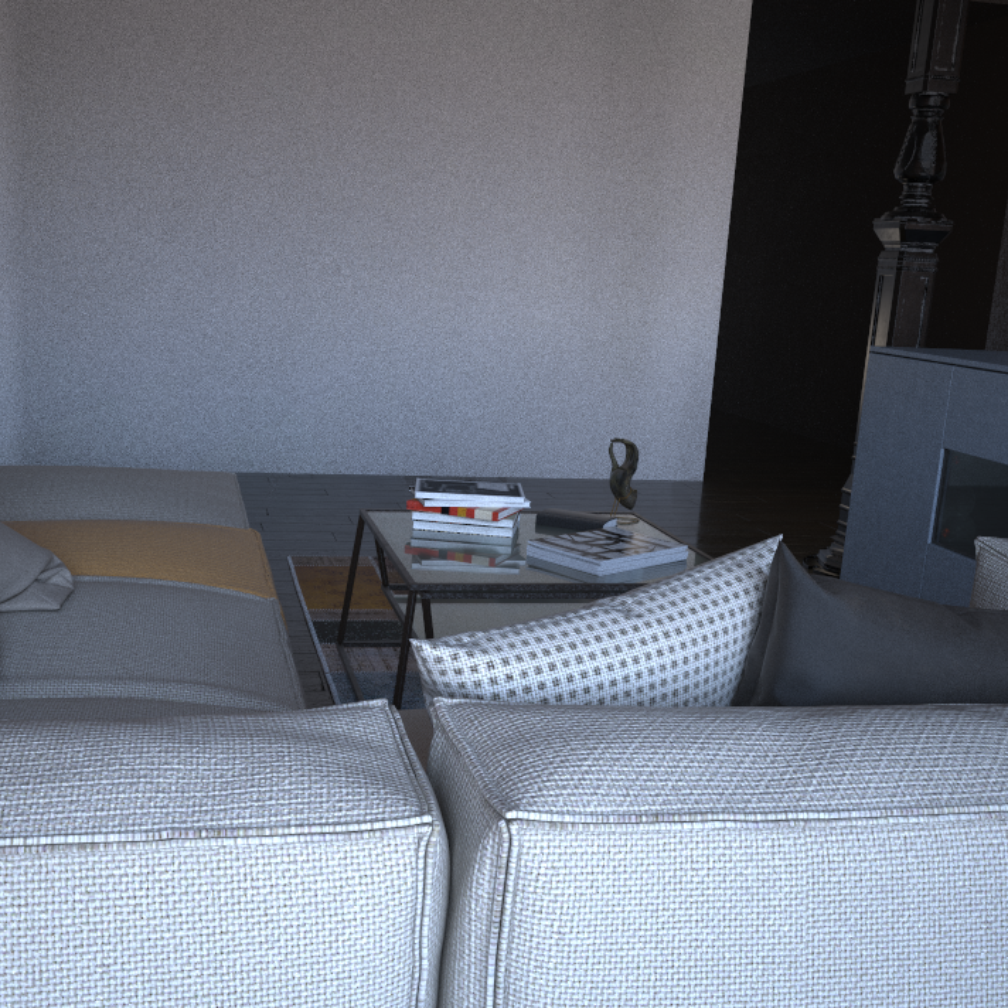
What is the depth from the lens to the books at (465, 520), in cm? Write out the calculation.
Edges: (411, 512), (514, 518)
Real size parallel to the image plane ≈ 25.7 cm
Apparent size = √((514 − 411)² + (518 − 512)²) = 103 px
Focal length ≈ 1260 px
Depth = focal length × real size / apparent size = 1260 × 25.7 / 103 = 314.4 cm
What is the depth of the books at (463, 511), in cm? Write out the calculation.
Edges: (406, 504), (517, 513)
Real size parallel to the image plane ≈ 27.4 cm
Apparent size = √((517 − 406)² + (513 − 504)²) = 111 px
Depth = focal length × real size / apparent size = 1260 × 27.4 / 111 = 311.0 cm
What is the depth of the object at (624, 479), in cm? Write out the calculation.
Edges: (622, 438), (622, 521)
Real size parallel to the image plane ≈ 21.7 cm
Apparent size = 521 − 438 = 83 px
Depth = focal length × real size / apparent size = 1260 × 21.7 / 83 = 329.4 cm
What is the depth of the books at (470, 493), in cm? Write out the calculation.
Edges: (413, 492), (525, 495)
Real size parallel to the image plane ≈ 27.7 cm
Apparent size = √((525 − 413)² + (495 − 492)²) = 112 px
Depth = focal length × real size / apparent size = 1260 × 27.7 / 112 = 311.6 cm
